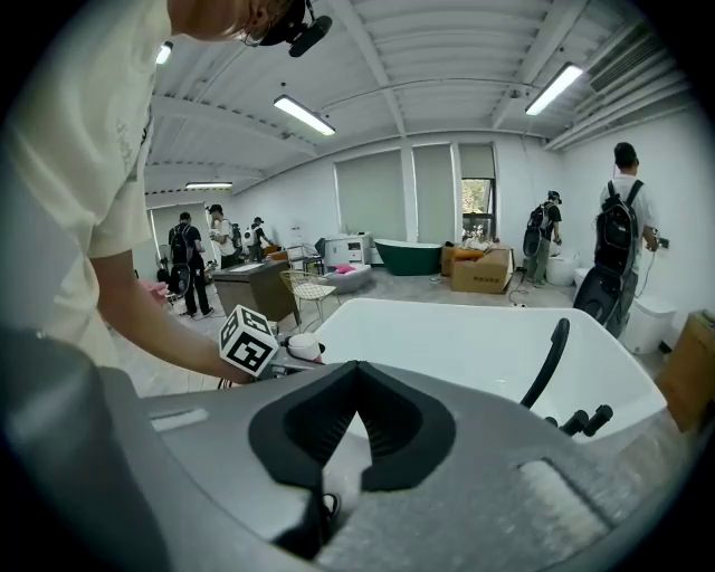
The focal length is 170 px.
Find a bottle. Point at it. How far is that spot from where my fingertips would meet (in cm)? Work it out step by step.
Where the fingertips would meet: pixel (347, 362), depth ≈ 10.7 cm
Bottle: pixel (303, 348), depth ≈ 27.7 cm
Ahead = object depth − fingertip depth = 27.7 − 10.7 = 17.0 cm
Right of the fingertips ≈ -8.8 cm
Down from the fingertips ≈ 6.0 cm
Total distance = √(ahead² + right² + down²) = √(17.0² + (-8.8)² + 6.0²) = 20.1 cm
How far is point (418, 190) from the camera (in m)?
2.98
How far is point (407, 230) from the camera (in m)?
3.25
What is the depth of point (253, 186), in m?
4.12
